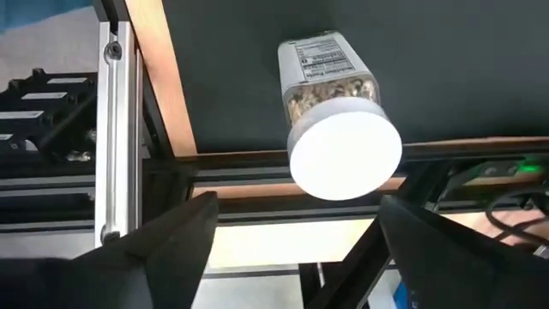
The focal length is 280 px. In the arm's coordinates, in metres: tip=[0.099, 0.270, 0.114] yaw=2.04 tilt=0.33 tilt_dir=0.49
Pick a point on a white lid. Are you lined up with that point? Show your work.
White lid: pixel (345, 159)
Spot straight below the gripper: (301, 186)
Gap right in the picture ~ 0.016 m
Gap up in the picture ~ 0.012 m
Picture right, in the arm's axes = (cos(yaw), sin(yaw)) = (cos(2.04), sin(2.04)) = (-0.452, 0.892)
Picture up, in the arm's axes = (-sin(yaw), cos(yaw)) = (-0.892, -0.452)
Move = gap right * picture right + gap up * picture up = 0.016 * (-0.452, 0.892) + 0.012 * (-0.892, -0.452) = (-0.018, 0.009) m
Goal = tip + move = (0.099, 0.270) + (-0.018, 0.009) = (0.081, 0.279) m
Length of the move = sqrt((-0.018)**2 + 0.009**2) = 0.02012 m
Lined up (within 0.02 m)? 0.02012 >= 0.02, so no
